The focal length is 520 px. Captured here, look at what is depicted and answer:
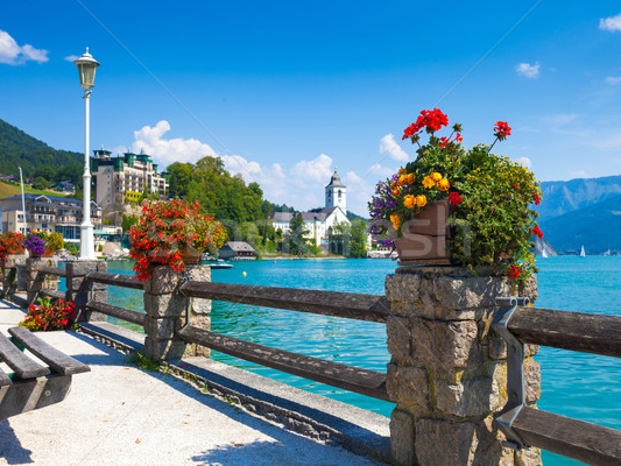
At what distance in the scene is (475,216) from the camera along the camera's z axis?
3.14m

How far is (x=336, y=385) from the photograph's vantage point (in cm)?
430

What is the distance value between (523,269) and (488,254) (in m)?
0.37

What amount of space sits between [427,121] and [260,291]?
9.02 ft

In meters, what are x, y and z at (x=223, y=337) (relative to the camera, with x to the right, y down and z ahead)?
(-1.02, 1.22, 6.10)

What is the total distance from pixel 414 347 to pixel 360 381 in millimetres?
845

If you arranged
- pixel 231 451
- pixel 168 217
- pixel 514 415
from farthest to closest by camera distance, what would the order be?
pixel 168 217, pixel 231 451, pixel 514 415

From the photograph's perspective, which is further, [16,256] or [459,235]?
[16,256]

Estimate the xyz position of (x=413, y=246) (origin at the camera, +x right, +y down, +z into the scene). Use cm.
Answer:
(66, 9, 337)

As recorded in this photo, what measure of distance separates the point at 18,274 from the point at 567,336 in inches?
597

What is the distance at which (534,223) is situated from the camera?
10.9 feet

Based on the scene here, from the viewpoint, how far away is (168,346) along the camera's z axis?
684cm

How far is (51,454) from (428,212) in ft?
10.8

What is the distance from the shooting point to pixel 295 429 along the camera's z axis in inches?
176

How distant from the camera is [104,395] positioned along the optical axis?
548 centimetres

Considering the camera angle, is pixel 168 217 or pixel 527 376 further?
pixel 168 217

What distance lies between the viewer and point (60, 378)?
335cm

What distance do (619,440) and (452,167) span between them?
5.71 ft

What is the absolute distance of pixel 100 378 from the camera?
6187 millimetres

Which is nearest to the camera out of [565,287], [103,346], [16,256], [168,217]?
[168,217]

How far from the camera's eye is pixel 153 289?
6786 mm

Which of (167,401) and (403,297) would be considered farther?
(167,401)

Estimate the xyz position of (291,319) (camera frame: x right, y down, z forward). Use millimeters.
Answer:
(-707, 3294, 19826)
